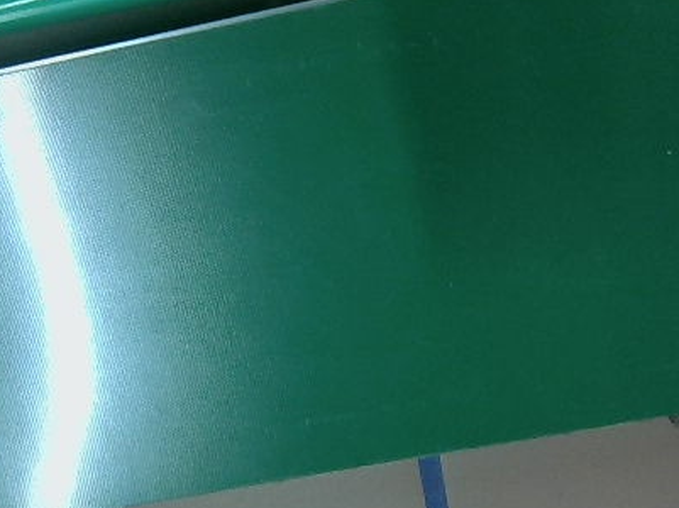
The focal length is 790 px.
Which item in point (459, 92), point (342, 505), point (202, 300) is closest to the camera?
point (459, 92)

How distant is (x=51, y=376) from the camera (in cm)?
25.4

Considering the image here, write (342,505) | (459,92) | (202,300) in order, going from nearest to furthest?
(459,92)
(202,300)
(342,505)

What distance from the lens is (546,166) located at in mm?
231

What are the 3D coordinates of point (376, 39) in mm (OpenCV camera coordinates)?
(10, -60, 220)

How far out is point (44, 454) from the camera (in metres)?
0.262

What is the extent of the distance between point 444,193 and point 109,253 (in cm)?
10.3

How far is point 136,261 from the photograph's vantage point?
0.792 ft

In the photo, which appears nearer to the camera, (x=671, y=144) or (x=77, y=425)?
(x=671, y=144)

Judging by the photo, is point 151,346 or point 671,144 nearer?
point 671,144

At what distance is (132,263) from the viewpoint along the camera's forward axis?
24.2 centimetres

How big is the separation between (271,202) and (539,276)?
85mm

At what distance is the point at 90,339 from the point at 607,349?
0.537 feet

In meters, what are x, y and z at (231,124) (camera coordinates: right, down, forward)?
(-0.031, -0.037, 0.228)

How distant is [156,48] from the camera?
0.725ft

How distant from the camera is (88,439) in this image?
26.0 cm

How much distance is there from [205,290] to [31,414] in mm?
74

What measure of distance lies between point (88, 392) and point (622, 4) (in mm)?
199

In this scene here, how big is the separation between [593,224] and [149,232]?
0.133 meters

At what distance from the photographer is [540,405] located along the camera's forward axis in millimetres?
255

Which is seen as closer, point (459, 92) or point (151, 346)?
point (459, 92)

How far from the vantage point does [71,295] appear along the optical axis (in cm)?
24.5

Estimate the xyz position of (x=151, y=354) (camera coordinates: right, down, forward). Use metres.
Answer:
(-0.060, 0.032, 0.251)
